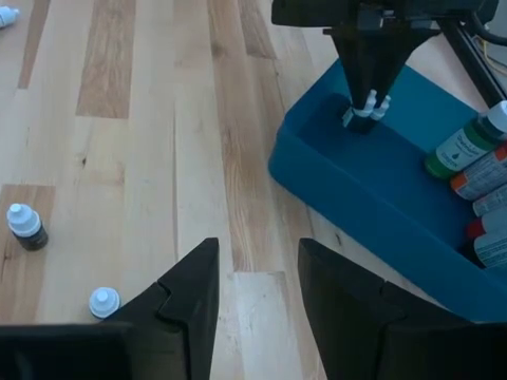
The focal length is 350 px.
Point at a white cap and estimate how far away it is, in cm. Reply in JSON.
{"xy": [104, 300], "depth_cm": 19.6}
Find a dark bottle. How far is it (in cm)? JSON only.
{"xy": [24, 222], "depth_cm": 21.4}
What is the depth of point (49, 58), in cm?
33.4
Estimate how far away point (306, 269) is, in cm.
9.5
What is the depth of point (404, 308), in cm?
6.3
